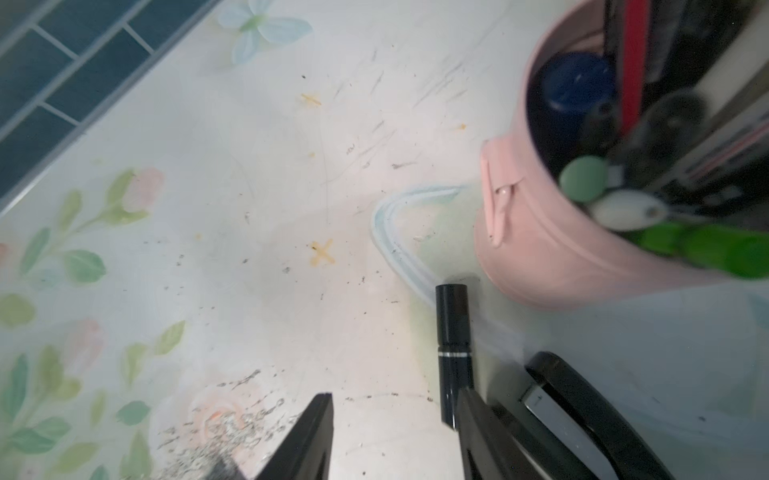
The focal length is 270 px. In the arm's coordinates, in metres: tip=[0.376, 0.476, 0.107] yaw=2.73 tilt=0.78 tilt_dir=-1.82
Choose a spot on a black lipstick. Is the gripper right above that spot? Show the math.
Black lipstick: at (452, 332)
Where the gripper would land: (409, 372)
Offset right in the picture ≈ 0.028 m
Offset up in the picture ≈ 0.024 m
Picture right, in the arm's axes = (cos(yaw), sin(yaw)) = (cos(2.73), sin(2.73)) = (-0.916, 0.400)
Picture up, in the arm's axes = (-sin(yaw), cos(yaw)) = (-0.400, -0.916)
Move = offset right × picture right + offset up × picture up = 0.028 × (-0.916, 0.400) + 0.024 × (-0.400, -0.916) = (-0.035, -0.011) m
New position = tip + move = (0.376, 0.476) + (-0.035, -0.011) = (0.341, 0.465) m
Distance to move = √((-0.035)² + (-0.011)²) = 0.037 m
Lined up (within 0.02 m)? 0.037 ≥ 0.02, so no
